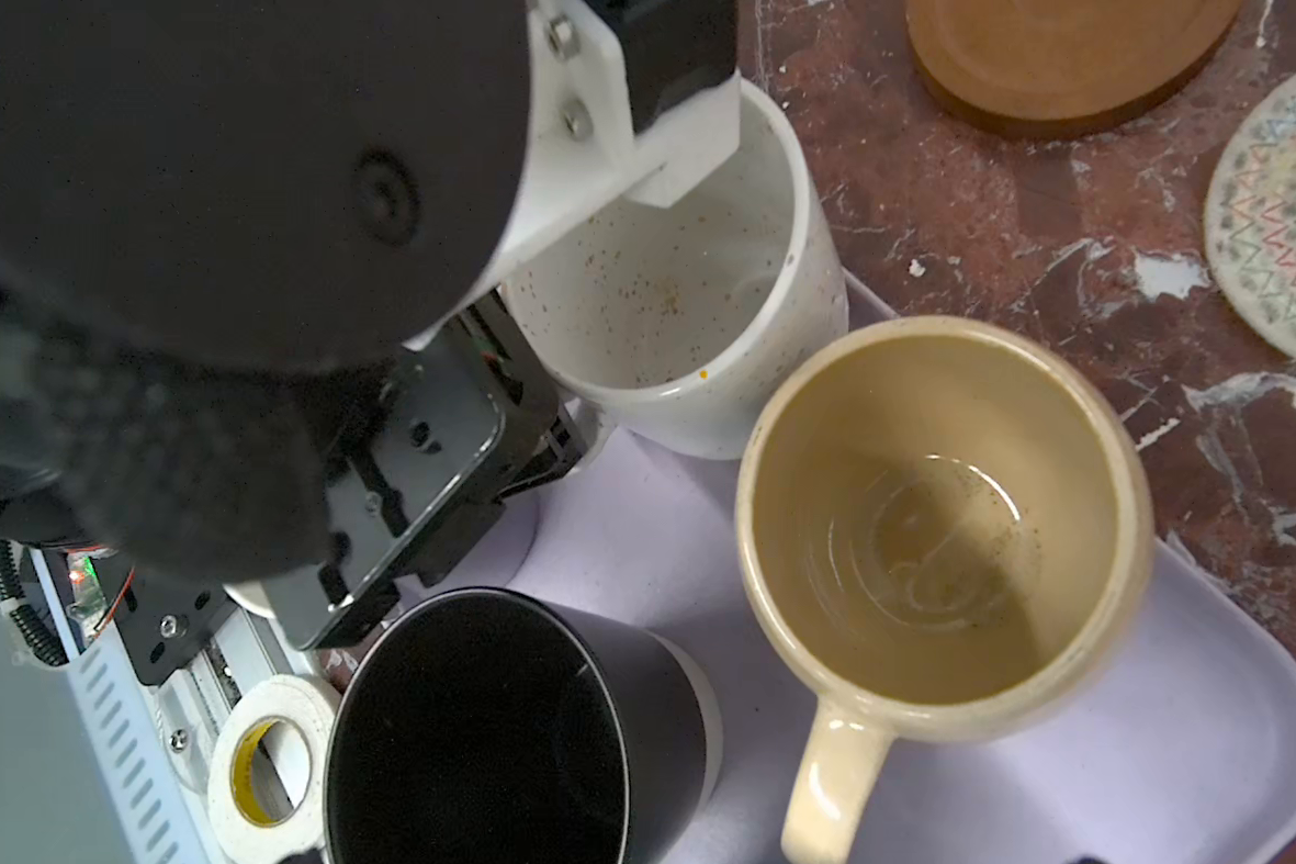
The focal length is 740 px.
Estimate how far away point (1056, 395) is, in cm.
16.3
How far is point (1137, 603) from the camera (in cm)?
15.5
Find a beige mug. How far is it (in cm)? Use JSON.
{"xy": [942, 531], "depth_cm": 23.7}
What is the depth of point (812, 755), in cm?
17.7
